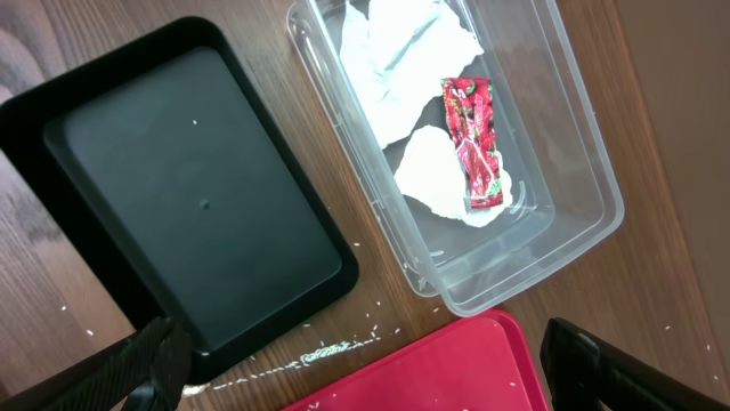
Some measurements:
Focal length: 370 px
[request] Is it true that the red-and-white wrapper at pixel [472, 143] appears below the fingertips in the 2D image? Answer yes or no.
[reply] no
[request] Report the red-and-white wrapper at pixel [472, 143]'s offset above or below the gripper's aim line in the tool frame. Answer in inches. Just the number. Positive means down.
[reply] 1.4
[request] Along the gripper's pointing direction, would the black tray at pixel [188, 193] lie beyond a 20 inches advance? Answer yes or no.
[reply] no
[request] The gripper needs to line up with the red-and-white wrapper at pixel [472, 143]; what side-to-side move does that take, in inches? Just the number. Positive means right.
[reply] 4.3
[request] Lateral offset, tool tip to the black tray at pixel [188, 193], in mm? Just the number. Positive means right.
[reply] -163
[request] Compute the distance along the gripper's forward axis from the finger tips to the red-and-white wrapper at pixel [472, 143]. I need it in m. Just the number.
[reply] 0.293
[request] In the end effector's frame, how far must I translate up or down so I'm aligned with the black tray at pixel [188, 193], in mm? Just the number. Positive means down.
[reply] 67
